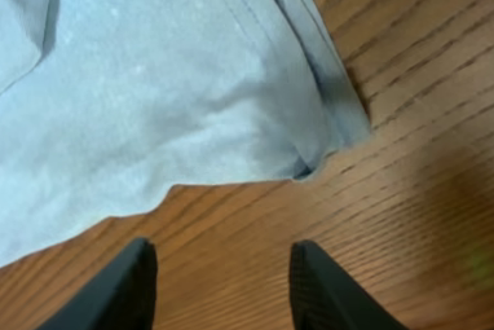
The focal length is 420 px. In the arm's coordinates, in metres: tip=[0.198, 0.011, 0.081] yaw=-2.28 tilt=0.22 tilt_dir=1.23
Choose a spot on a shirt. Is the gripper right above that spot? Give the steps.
Shirt: at (316, 128)
Spot straight below the gripper: (265, 98)
Gap right in the picture: about 0.021 m
Gap up in the picture: about -0.011 m
Picture right, in the arm's axes = (cos(yaw), sin(yaw)) = (cos(-2.28), sin(-2.28)) = (-0.651, -0.759)
Picture up, in the arm's axes = (-sin(yaw), cos(yaw)) = (0.759, -0.651)
Move = gap right * picture right + gap up * picture up = 0.021 * (-0.651, -0.759) + (-0.011) * (0.759, -0.651) = (-0.022, -0.009) m
Target = tip + move = (0.198, 0.011) + (-0.022, -0.009) = (0.176, 0.002) m
Length of the move = sqrt((-0.022)^2 + (-0.009)^2) = 0.024 m
Lined up (within 0.02 m)? 0.024 >= 0.02, so no
